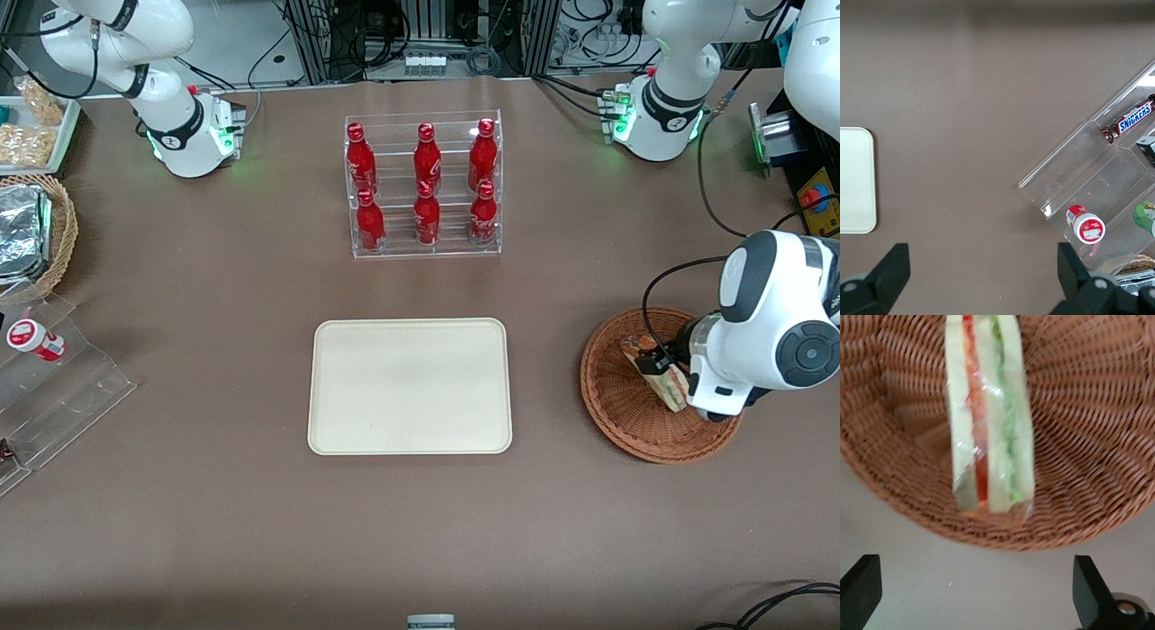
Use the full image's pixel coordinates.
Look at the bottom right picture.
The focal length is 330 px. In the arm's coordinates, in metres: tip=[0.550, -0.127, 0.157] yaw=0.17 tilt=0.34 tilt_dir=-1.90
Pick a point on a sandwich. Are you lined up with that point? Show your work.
Sandwich: at (987, 417)
Where the gripper would land: (990, 524)
Gap right in the picture ≈ -0.007 m
Gap up in the picture ≈ 0.053 m
Picture right, in the arm's axes = (cos(yaw), sin(yaw)) = (cos(0.17), sin(0.17)) = (0.986, 0.169)
Picture up, in the arm's axes = (-sin(yaw), cos(yaw)) = (-0.169, 0.986)
Move = gap right × picture right + gap up × picture up = -0.007 × (0.986, 0.169) + 0.053 × (-0.169, 0.986) = (-0.016, 0.051) m
Goal = tip + move = (0.550, -0.127) + (-0.016, 0.051) = (0.534, -0.076) m
Distance to move = √((-0.016)² + 0.051²) = 0.053 m
Lined up (within 0.02 m)? 0.053 ≥ 0.02, so no
